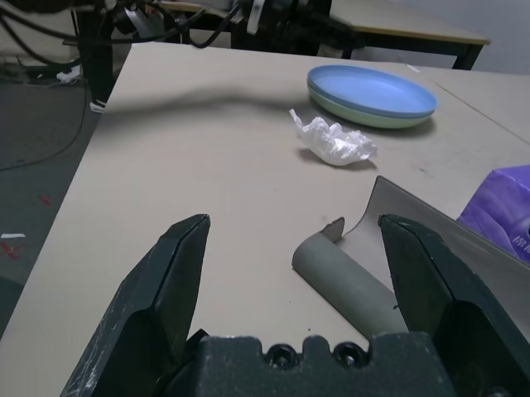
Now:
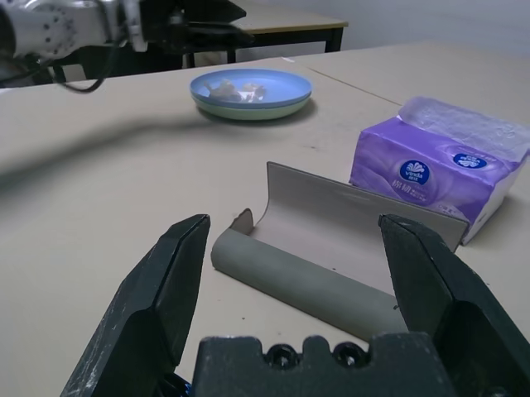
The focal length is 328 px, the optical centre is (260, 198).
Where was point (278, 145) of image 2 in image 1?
[384, 158]
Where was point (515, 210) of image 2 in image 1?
out of view
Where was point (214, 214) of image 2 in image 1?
[303, 211]
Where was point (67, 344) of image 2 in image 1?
hidden
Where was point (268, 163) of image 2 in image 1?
[378, 177]
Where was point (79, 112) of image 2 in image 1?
[198, 76]
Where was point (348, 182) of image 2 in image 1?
[456, 219]
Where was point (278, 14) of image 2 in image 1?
[412, 17]
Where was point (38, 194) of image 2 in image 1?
[148, 144]
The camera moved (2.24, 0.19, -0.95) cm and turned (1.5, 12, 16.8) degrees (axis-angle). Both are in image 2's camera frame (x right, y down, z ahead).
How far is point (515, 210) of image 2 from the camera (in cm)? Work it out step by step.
Match in image 1: out of view, so can't triangulate
Estimated depth ≈ 31.5 cm
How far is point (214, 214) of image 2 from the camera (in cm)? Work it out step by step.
Match in image 1: (303, 211)
Lens distortion: small
With the camera's turn undone = (303, 211) rotated by (-1.5, -12, -16.8) degrees = (238, 216)
Shift in x = 238 − 214 = 24 px
Pixels from centre = 238 − 260 = -22 px
Depth = (focal length × move right − pixels from centre × move ahead) ÷ shift = (328 × 2.24 − (-22) × (-0.95)) ÷ 24 = (734.72 − 20.9) ÷ 24 = 713.82 ÷ 24 = 29.7 cm
